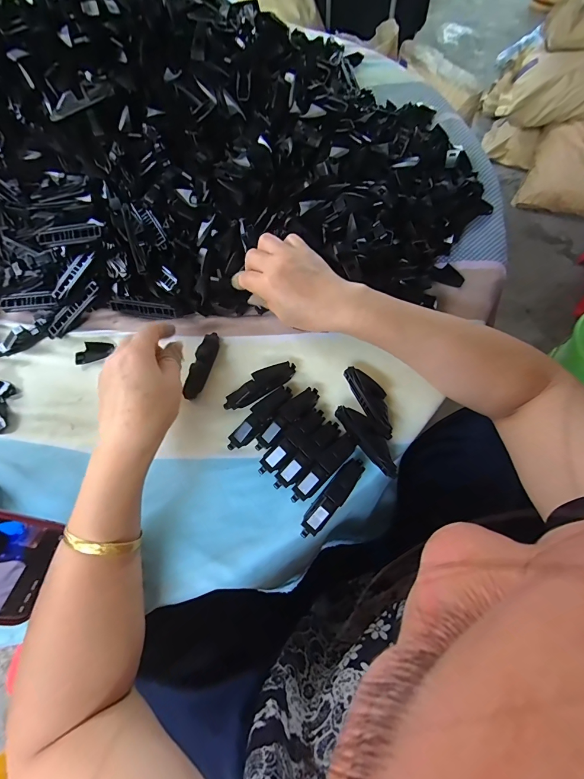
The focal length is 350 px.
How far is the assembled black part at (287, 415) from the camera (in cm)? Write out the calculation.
Edge pixels: (256, 445), (317, 392)
Physical size ≈ 7.9 cm
Apparent size = sqrt((317 - 256)^2 + (445 - 392)^2) = 81 px
Depth = focal length * physical size / apparent size = 350 * 7.9 / 81 = 34.1 cm
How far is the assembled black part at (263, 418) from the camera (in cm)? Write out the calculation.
Edge pixels: (283, 386), (232, 449)
Physical size ≈ 7.9 cm
Apparent size = sqrt((283 - 232)^2 + (449 - 386)^2) = 81 px
Depth = focal length * physical size / apparent size = 350 * 7.9 / 81 = 34.1 cm
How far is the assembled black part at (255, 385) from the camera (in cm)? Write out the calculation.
Edge pixels: (223, 406), (294, 364)
Physical size ≈ 8.4 cm
Apparent size = sqrt((294 - 223)^2 + (406 - 364)^2) = 82 px
Depth = focal length * physical size / apparent size = 350 * 8.4 / 82 = 35.9 cm
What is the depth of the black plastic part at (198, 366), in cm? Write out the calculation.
Edge pixels: (214, 332), (188, 400)
Physical size ≈ 7.7 cm
Apparent size = sqrt((214 - 188)^2 + (400 - 332)^2) = 73 px
Depth = focal length * physical size / apparent size = 350 * 7.7 / 73 = 36.9 cm
